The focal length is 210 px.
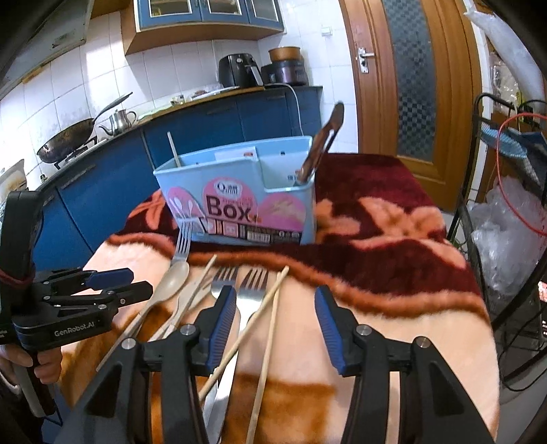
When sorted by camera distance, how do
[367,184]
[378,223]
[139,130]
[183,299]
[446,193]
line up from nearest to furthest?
[183,299]
[378,223]
[367,184]
[139,130]
[446,193]

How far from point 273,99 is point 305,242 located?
1.066m

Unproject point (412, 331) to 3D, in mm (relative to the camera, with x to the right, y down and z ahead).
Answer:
(110, 75, 128)

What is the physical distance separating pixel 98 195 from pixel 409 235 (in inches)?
33.79

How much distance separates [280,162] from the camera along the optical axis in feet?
0.773

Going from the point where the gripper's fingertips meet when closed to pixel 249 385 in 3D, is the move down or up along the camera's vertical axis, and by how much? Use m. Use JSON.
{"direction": "down", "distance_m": 0.070}

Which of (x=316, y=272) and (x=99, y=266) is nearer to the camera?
(x=316, y=272)

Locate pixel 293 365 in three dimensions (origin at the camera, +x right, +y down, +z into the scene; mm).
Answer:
(14, 93, 131)

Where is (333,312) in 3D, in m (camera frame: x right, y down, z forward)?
(0.028, 0.035, 0.091)

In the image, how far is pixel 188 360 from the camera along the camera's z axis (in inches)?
2.38

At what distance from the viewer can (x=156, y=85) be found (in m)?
0.864

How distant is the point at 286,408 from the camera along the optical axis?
4.13 inches

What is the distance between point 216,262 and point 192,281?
37mm

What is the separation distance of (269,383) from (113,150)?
0.796 m

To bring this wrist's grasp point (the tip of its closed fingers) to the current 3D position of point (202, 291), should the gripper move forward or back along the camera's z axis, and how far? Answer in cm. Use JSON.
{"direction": "forward", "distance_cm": 6.4}

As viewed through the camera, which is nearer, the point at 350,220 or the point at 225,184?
the point at 225,184

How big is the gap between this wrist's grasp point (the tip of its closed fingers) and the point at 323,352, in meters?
0.060

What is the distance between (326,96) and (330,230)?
1.427m

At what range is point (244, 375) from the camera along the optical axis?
0.422 feet

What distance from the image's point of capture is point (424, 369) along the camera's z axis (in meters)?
0.049

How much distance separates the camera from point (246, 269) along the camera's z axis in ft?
0.698

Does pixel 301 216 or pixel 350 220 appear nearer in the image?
pixel 301 216

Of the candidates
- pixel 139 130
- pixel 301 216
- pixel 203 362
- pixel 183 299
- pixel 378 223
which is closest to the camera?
pixel 203 362

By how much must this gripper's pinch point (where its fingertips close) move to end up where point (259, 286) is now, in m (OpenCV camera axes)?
(-0.015, 0.009, 0.061)

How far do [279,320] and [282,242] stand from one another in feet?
0.320

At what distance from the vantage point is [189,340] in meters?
0.070

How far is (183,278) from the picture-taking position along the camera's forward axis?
212 millimetres
